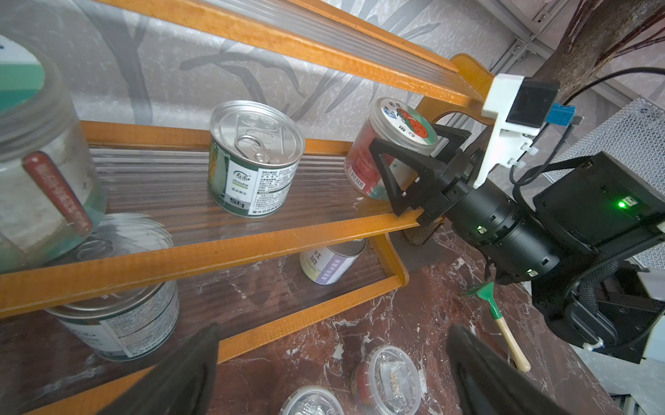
Relative to the jaws and in their own frame, the lid seen at (x=407, y=120) is 3.4 inches right, 2.0 inches up and 8.4 inches forward.
